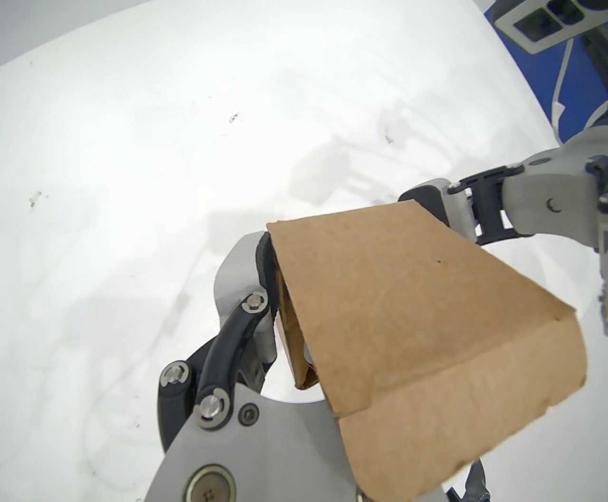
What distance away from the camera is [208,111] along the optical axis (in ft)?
0.65

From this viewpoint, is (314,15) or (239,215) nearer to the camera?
(239,215)

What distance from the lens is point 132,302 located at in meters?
0.17

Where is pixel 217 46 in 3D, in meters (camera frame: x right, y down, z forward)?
(-0.075, -0.202, 0.205)

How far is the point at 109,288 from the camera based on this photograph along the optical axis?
0.17m

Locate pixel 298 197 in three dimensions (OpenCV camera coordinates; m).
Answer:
(0.003, -0.056, 0.212)

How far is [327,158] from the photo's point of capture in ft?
0.73

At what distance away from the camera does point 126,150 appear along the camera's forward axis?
181 mm

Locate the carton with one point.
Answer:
[418, 309]

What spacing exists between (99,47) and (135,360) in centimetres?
27.2

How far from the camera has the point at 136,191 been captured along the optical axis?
0.593ft

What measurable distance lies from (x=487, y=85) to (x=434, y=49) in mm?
91

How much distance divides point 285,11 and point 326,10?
0.05 m

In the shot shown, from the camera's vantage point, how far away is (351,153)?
0.749 ft

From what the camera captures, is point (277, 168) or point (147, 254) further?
point (277, 168)

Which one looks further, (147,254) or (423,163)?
(423,163)

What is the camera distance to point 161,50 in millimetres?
193

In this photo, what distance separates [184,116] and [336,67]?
16.5 cm
